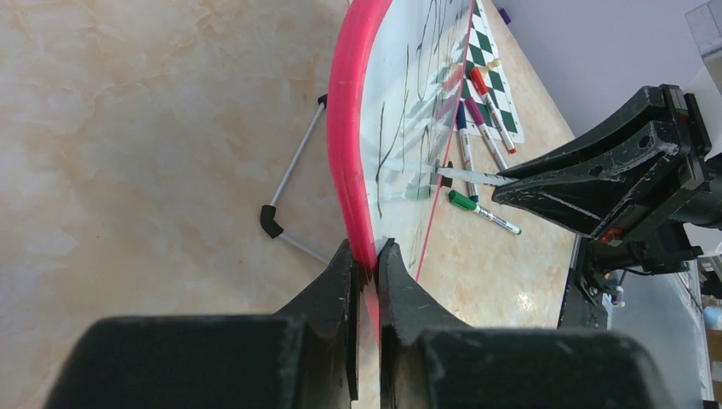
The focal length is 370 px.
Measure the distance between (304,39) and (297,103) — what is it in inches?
3.05

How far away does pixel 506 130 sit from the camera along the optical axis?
0.563 metres

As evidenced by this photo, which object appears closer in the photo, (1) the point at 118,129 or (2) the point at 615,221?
(1) the point at 118,129

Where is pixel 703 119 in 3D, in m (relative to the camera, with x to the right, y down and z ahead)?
(0.198, -0.050, 0.214)

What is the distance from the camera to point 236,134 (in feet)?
0.944

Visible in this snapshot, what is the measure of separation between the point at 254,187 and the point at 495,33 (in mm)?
585

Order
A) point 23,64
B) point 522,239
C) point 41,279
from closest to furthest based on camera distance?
point 41,279
point 23,64
point 522,239

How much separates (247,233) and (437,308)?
8.33 inches

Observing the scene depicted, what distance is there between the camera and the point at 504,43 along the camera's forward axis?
0.683 meters

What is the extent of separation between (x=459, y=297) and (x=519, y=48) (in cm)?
63.4

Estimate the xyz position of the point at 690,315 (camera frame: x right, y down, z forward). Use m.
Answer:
(0.799, 0.274, 0.900)

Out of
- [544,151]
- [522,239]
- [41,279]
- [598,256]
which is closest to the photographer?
[41,279]

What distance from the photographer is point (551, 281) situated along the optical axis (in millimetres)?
532

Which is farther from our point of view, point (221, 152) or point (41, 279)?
point (221, 152)

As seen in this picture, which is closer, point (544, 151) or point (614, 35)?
point (544, 151)

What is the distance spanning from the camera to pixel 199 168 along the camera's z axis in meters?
0.262

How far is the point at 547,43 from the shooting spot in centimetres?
76.1

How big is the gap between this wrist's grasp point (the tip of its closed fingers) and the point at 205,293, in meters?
0.146

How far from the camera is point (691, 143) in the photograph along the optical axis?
0.212 m

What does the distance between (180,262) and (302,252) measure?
0.090 m

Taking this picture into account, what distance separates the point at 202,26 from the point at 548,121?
2.081ft

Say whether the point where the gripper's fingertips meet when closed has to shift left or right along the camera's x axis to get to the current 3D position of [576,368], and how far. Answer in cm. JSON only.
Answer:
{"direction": "right", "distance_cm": 1.9}

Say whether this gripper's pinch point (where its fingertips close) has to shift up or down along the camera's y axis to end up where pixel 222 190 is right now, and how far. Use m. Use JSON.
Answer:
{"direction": "up", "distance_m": 0.030}

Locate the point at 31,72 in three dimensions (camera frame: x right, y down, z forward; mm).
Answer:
(-200, -79, 217)

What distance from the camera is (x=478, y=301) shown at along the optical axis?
16.35 inches

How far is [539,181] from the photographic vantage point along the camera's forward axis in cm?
27.2

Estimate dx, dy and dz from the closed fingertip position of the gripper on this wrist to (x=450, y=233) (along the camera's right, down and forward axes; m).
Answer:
(0.095, 0.014, 0.271)
